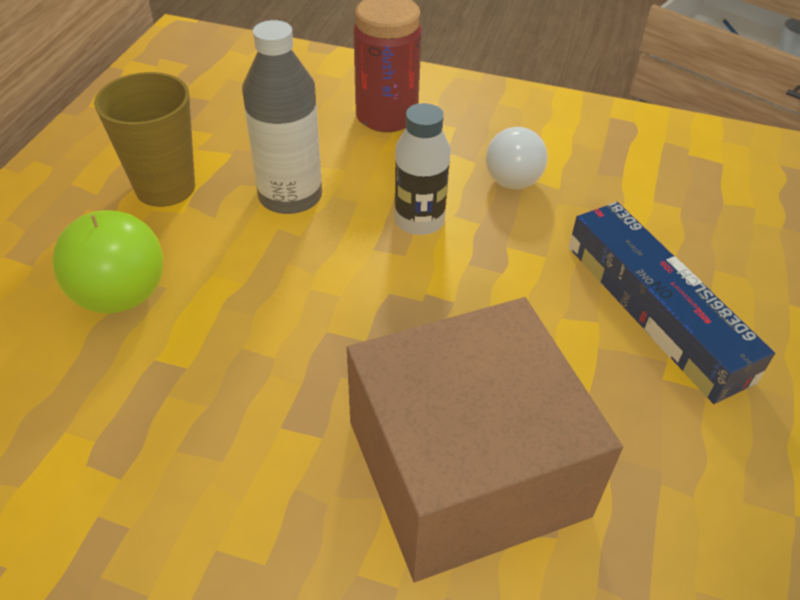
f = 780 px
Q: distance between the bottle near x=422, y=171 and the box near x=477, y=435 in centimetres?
26.5 centimeters
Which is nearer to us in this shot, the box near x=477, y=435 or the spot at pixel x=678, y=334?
the box near x=477, y=435
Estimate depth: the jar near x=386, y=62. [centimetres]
72.9 centimeters
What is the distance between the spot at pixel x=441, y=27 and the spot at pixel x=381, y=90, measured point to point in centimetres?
154.4 centimeters
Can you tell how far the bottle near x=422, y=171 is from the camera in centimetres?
64.1 centimeters
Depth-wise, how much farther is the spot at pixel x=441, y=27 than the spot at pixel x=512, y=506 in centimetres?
173.2 centimeters
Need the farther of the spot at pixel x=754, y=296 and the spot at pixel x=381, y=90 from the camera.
the spot at pixel x=381, y=90
